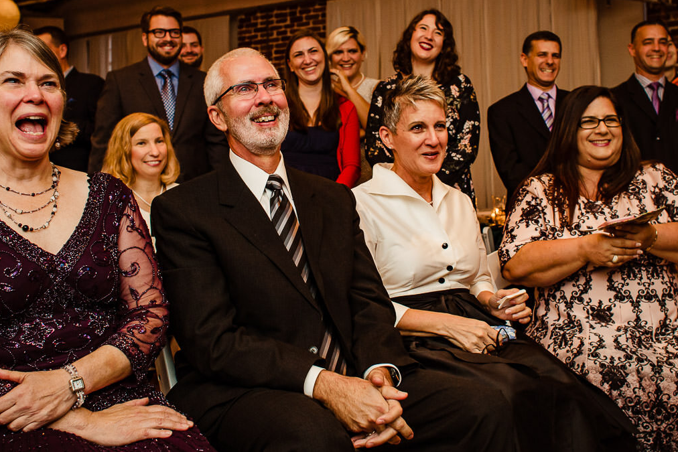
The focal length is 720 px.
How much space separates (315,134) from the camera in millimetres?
3669

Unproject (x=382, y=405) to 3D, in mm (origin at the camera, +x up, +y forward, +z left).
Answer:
(-412, 1686, -102)

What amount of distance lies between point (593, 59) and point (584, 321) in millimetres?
5625

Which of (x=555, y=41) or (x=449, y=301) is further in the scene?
(x=555, y=41)

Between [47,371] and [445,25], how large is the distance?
2642 mm

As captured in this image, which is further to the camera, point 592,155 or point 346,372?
point 592,155

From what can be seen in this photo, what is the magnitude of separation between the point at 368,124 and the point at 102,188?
1719 mm

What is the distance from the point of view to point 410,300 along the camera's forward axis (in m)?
2.36

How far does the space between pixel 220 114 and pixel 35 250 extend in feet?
2.18

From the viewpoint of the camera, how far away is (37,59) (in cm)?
174

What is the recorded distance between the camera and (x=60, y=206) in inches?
69.7

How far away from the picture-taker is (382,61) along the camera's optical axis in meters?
8.63

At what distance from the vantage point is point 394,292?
7.84 ft

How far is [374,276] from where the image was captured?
2.08 m

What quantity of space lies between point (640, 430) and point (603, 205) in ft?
2.50

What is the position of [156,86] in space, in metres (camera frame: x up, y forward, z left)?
(0.77, 4.01, 1.01)

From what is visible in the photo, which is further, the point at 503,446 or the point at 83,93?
the point at 83,93

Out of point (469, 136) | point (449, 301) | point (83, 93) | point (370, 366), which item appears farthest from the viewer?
point (83, 93)

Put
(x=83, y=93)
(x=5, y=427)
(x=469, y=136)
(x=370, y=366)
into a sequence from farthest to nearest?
(x=83, y=93)
(x=469, y=136)
(x=370, y=366)
(x=5, y=427)

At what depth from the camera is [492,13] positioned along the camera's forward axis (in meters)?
7.91

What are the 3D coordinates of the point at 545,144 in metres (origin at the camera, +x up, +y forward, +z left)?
(0.43, 3.76, -1.10)

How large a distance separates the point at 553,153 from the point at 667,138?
1758 mm

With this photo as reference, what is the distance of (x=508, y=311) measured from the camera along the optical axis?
7.19ft
